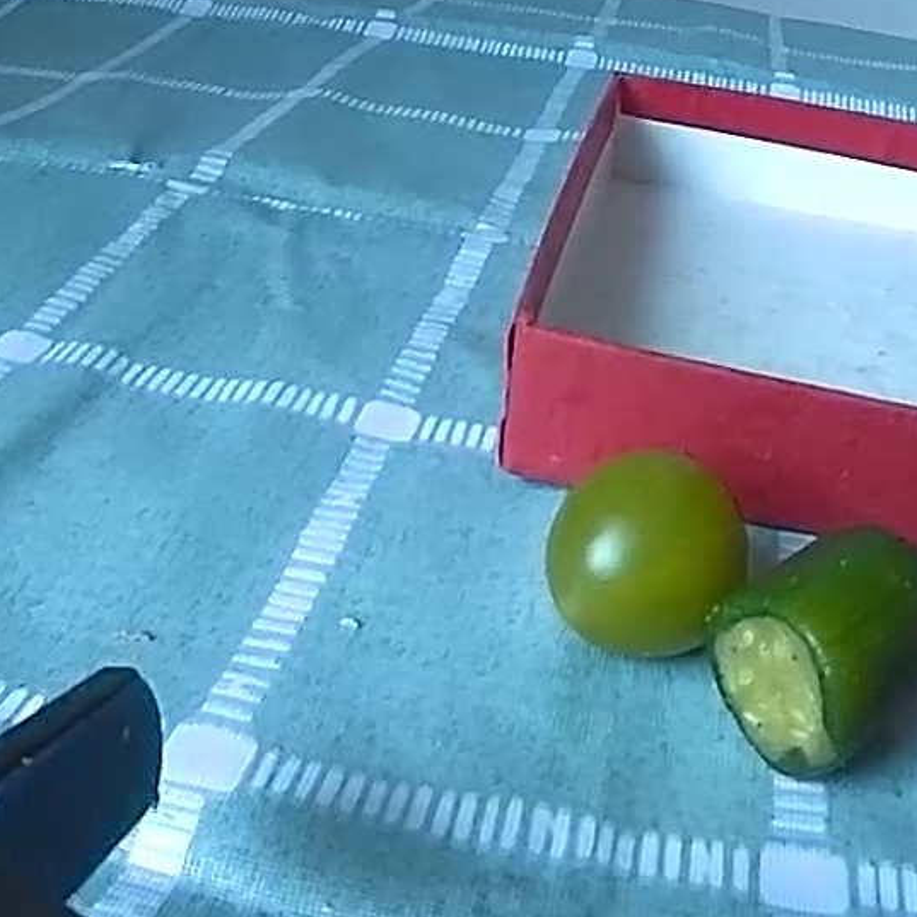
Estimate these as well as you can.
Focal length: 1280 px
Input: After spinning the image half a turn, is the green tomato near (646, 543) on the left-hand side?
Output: yes
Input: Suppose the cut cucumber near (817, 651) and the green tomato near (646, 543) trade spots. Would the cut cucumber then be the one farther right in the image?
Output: no
